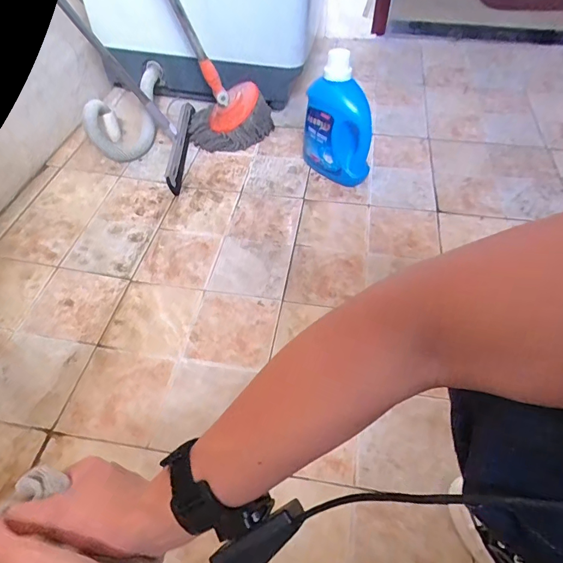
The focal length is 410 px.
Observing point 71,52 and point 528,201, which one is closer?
point 528,201

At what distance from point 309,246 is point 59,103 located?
0.737 meters

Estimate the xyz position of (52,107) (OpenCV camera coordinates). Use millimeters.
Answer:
(-562, -426, 1013)

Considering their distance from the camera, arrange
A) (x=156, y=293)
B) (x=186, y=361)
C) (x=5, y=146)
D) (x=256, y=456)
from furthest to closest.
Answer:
(x=5, y=146) → (x=156, y=293) → (x=186, y=361) → (x=256, y=456)

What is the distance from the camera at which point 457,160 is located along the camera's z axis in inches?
39.85

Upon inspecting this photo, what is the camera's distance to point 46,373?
66.7cm

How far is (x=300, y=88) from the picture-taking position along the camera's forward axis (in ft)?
4.008

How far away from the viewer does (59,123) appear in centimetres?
104.3

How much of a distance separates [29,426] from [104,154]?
2.081 ft

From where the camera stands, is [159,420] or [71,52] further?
[71,52]

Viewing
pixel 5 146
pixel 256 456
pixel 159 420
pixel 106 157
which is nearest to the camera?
pixel 256 456

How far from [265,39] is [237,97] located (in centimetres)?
14.6

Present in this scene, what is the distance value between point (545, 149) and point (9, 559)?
1.229 m

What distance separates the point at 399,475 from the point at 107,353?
1.628 feet

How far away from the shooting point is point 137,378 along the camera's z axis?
2.195ft

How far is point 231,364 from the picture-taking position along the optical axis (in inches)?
26.78

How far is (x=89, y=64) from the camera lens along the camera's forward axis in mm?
1094

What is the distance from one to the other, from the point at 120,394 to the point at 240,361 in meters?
0.195

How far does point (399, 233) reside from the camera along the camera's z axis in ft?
2.866

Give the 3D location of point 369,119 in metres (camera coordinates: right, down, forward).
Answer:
(0.180, -0.332, 0.850)

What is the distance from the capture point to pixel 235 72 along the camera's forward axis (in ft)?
3.658

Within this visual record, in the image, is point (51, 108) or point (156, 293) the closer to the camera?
point (156, 293)

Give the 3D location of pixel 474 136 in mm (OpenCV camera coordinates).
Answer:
(496, -371, 1060)
